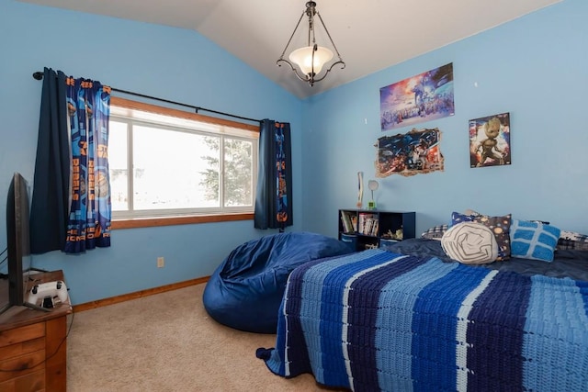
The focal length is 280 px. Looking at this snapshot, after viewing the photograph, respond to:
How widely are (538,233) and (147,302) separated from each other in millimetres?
3312

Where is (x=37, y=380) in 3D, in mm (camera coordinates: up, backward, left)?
(-850, -1288, 1182)

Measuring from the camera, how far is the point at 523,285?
52.5 inches

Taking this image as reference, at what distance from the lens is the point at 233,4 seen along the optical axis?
9.07 feet

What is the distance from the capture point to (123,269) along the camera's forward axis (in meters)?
2.77

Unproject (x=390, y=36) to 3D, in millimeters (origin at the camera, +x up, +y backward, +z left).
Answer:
(1633, -2859, -981)

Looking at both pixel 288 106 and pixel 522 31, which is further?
pixel 288 106

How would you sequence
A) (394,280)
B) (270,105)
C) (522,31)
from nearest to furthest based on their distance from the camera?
(394,280) < (522,31) < (270,105)

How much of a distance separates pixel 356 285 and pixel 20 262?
155 cm

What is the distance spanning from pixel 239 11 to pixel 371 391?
131 inches

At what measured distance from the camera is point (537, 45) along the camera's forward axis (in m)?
2.32

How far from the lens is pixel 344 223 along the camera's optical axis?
11.4ft

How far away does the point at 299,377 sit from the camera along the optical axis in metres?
1.57

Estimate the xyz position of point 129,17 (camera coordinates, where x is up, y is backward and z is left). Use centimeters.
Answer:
(176, -277, 163)

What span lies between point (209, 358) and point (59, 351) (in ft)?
2.57

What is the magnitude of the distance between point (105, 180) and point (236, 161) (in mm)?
1590

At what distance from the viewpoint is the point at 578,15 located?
214 centimetres

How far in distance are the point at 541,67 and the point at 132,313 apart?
403cm

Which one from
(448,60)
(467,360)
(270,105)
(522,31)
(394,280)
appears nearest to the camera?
(467,360)

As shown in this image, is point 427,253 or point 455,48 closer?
point 427,253

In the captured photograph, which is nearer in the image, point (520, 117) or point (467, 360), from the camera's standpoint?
point (467, 360)

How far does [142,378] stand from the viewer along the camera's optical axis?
158 cm

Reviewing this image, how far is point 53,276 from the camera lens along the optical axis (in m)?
2.01
